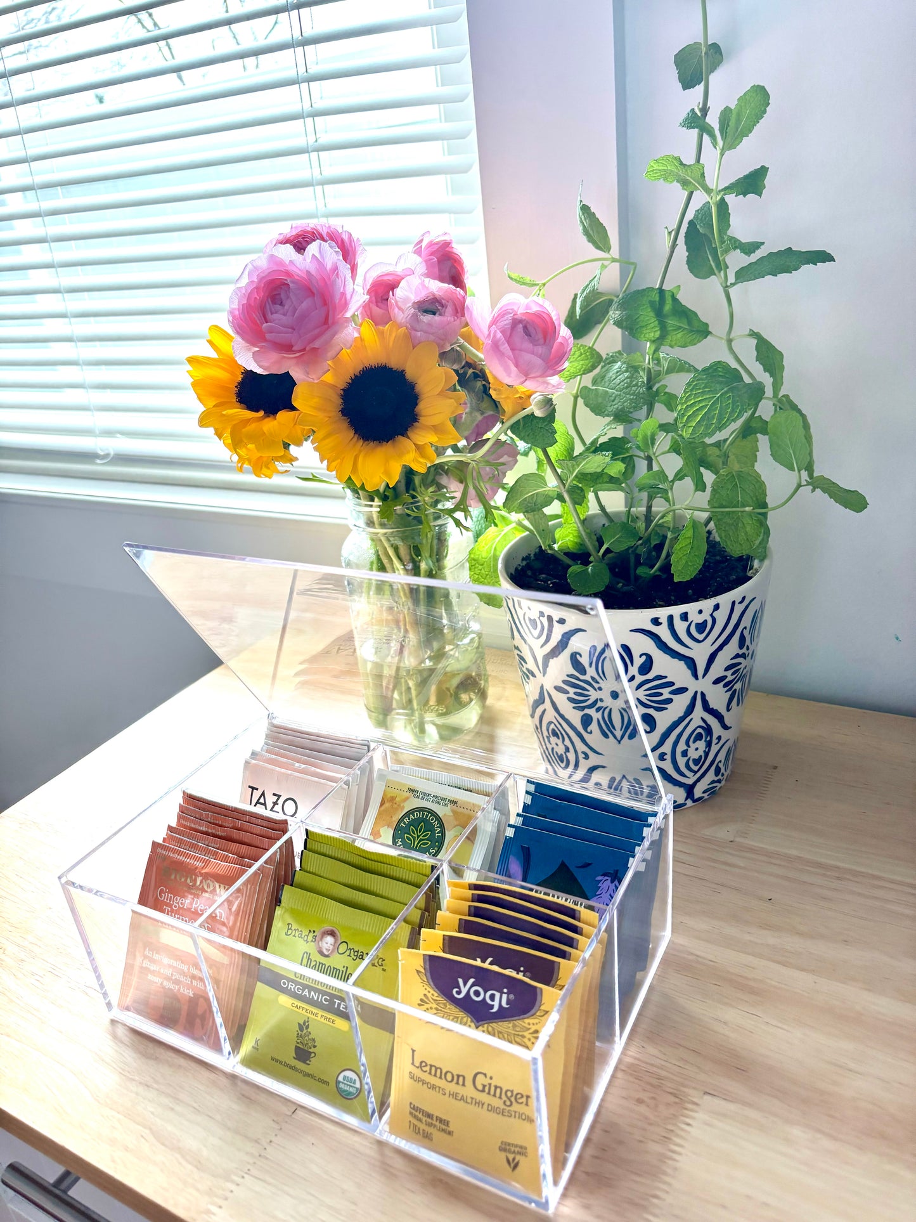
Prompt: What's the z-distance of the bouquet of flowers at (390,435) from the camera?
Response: 640mm

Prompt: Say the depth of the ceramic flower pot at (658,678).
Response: 681mm

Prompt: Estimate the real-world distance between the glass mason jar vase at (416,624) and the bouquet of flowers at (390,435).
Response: 112mm

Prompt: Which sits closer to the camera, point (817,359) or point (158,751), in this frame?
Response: point (817,359)

